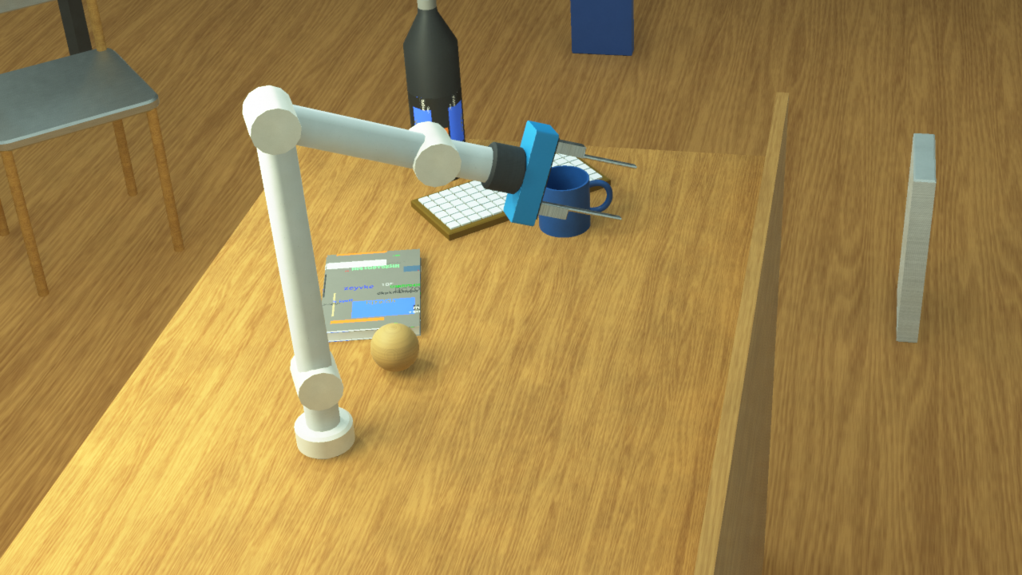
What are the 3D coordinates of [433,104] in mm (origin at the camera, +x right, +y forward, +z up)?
(-124, 2437, 295)

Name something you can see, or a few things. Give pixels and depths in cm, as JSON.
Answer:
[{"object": "ball", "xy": [394, 346], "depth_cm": 203.4}, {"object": "mug", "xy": [572, 194], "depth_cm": 231.0}]

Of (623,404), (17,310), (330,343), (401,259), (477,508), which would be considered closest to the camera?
(477,508)

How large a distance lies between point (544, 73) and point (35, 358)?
1.99 meters

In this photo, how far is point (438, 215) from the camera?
7.853 ft

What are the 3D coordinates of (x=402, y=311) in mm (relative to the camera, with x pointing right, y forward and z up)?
(-155, 2172, -34)

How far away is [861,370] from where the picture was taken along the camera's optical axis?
3.54m

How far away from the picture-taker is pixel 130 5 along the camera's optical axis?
566.2cm

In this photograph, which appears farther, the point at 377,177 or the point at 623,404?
the point at 377,177

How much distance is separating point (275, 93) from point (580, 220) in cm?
75.6

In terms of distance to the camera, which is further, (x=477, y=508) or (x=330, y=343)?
(x=330, y=343)

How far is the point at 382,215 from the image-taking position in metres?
2.44

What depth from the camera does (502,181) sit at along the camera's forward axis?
181.4 cm

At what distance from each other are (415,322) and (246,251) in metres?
0.37

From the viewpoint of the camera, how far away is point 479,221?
2.38m

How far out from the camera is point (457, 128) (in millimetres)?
2480

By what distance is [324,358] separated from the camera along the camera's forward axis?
1.86 m

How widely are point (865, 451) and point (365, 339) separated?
5.031ft
